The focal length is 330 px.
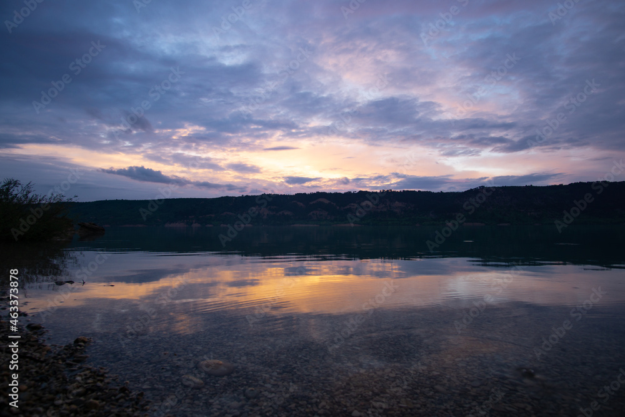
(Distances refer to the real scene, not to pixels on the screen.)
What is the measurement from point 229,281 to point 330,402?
12.8 meters

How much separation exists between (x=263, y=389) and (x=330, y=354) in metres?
2.31

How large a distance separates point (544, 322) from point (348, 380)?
7777 mm

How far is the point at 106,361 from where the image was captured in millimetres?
7719

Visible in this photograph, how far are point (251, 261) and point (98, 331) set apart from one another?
1774 cm

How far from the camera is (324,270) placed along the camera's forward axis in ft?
71.9

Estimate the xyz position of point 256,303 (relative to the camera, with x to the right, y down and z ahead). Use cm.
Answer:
(-228, 387, 1340)

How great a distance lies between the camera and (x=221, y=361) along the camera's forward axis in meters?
7.81

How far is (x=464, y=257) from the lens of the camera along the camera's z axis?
28.8m

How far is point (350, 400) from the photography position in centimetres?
623

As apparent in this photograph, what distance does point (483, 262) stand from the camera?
25.9 metres

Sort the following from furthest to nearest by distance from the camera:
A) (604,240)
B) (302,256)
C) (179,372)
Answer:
1. (604,240)
2. (302,256)
3. (179,372)

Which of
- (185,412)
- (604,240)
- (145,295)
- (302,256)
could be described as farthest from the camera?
(604,240)

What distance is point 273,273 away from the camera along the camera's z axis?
20.7m

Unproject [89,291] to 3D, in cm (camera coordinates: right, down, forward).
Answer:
(-1035, 386, 1526)

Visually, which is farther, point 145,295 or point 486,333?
point 145,295

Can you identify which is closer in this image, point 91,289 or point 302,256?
point 91,289

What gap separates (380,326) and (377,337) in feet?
3.49

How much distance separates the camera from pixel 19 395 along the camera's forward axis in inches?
226

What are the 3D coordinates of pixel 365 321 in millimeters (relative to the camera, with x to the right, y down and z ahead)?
(1778, 3788, 11062)

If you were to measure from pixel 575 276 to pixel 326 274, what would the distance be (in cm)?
1445

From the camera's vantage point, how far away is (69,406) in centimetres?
560
